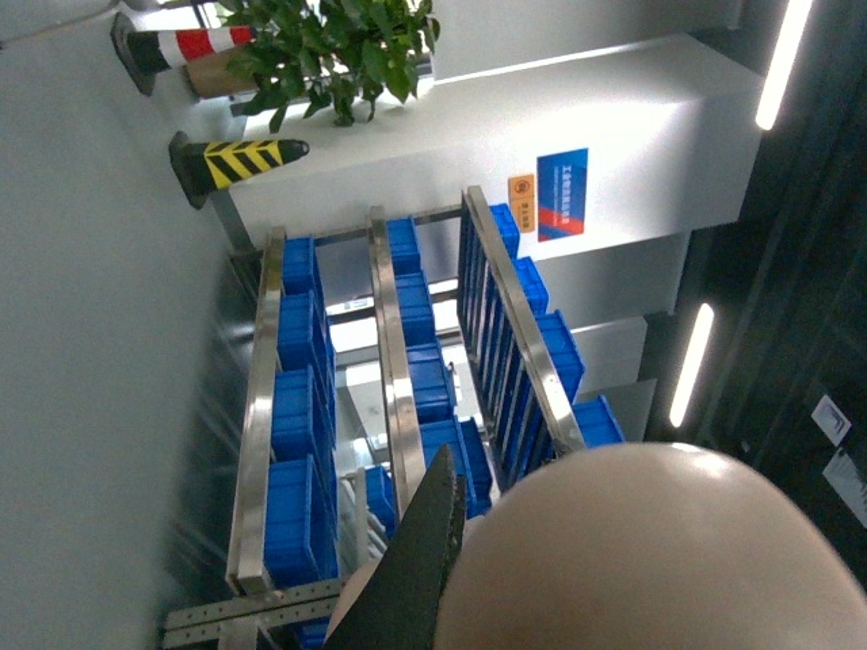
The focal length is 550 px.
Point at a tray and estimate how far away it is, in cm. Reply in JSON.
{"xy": [637, 555], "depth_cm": 6.8}
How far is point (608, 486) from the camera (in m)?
0.08
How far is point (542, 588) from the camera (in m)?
0.07
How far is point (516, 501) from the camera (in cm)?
8.2
